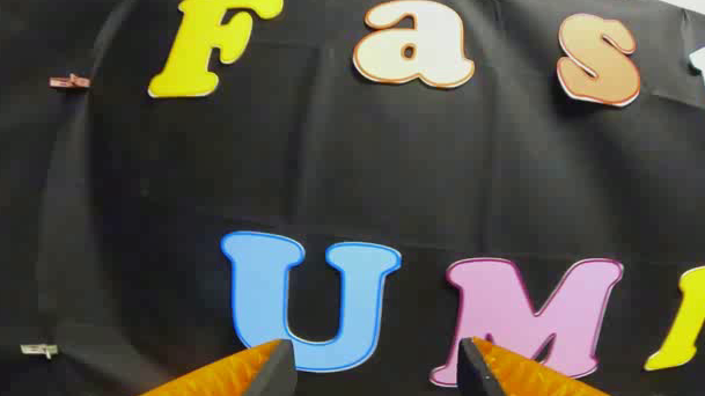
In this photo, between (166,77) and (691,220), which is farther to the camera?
(166,77)

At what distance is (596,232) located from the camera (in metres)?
0.562

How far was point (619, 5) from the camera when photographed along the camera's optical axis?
612 mm

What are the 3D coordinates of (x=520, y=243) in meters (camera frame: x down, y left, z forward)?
(0.093, -0.285, 0.584)

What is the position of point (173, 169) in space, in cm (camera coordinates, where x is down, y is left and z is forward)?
(-6.1, 37.3, 70.2)

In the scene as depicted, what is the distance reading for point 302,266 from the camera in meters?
0.637

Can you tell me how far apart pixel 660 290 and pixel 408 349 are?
51.3 centimetres

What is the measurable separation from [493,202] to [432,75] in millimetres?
290

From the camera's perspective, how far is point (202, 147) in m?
0.698

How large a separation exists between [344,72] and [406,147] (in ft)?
0.692

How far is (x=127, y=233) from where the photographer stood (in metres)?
0.703

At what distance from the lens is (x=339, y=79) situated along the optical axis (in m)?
0.675

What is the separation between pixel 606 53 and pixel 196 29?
3.072 feet

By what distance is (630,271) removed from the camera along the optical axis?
0.538m

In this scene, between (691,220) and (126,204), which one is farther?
(126,204)

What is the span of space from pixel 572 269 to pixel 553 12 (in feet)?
2.011

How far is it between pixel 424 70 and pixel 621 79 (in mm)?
417

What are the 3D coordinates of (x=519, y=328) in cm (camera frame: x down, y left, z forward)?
(26.4, -28.4, 56.4)

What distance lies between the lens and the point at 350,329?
0.611m

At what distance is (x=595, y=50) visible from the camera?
0.588 m
